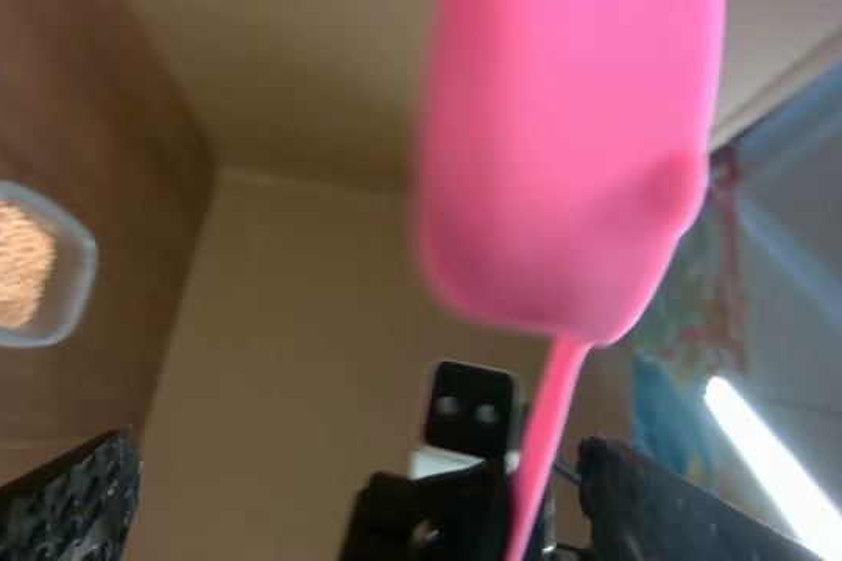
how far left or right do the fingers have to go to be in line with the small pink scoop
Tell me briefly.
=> 4.0 centimetres to the right or so.
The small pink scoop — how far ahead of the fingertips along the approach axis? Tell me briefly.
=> Roughly 3.3 centimetres ahead of the tips.
